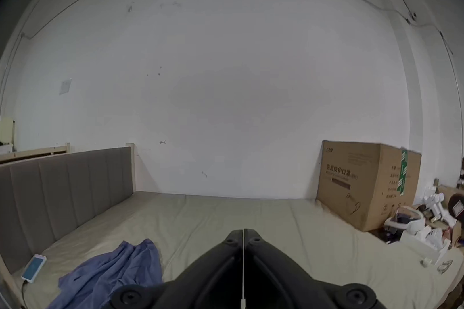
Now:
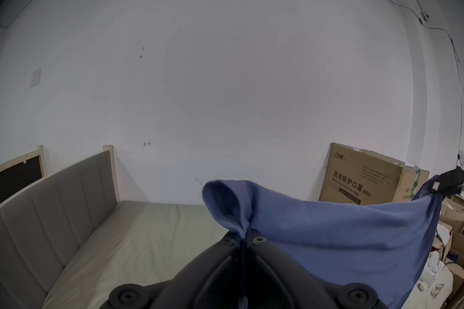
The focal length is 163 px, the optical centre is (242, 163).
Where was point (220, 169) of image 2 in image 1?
[222, 164]
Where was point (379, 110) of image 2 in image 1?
[370, 109]
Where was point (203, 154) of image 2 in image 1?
[208, 150]
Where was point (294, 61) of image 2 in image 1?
[282, 72]
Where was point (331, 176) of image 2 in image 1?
[324, 170]
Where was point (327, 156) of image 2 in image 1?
[320, 152]
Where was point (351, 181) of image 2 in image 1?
[341, 169]
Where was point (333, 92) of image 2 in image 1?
[320, 95]
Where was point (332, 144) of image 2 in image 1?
[323, 141]
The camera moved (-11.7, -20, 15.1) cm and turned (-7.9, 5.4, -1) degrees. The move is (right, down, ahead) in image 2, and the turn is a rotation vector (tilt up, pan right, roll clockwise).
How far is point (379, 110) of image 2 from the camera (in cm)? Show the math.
In image 1: (370, 109)
Lens distortion: too large to triangulate
Estimated depth ~ 112.2 cm
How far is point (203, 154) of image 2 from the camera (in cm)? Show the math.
In image 1: (208, 150)
Lens distortion: small
Without the rotation = (208, 150) rotated by (7.9, -5.4, 1) degrees = (191, 126)
Shift in y = 126 - 154 = -28 px
Pixels from centre = 126 - 163 = -37 px
Depth = (focal length * move down - pixels from centre * move ahead) / shift = (163 * (-20) - (-37) * 15.1) / (-28) = (-3260 - (-558.7)) / (-28) = -2701.3 / (-28) = 96.5 cm
